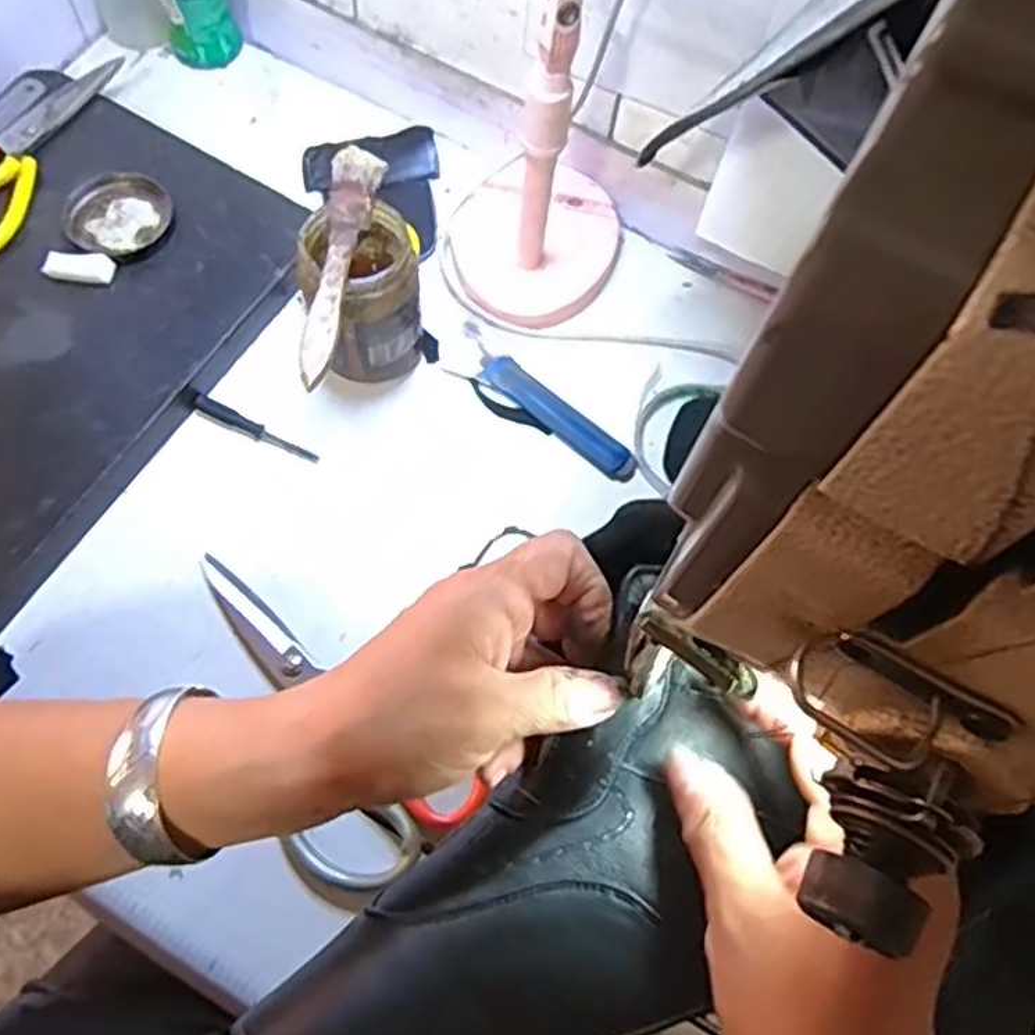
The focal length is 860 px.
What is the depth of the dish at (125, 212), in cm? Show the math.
Edges: (64, 217), (173, 217)
Physical size across the view: about 7.1 cm
Size in pixels = 173 - 64 = 109 px
Depth = focal length * physical size / size in pixels = 860 * 7.1 / 109 = 56.0 cm
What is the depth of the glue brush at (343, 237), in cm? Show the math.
Edges: (368, 151), (302, 383)
Physical size across the view: about 12.7 cm
Size in pixels = sqrt((368 - 302)^2 + (383 - 151)^2) = 241 px
Depth = focal length * physical size / size in pixels = 860 * 12.7 / 241 = 45.3 cm
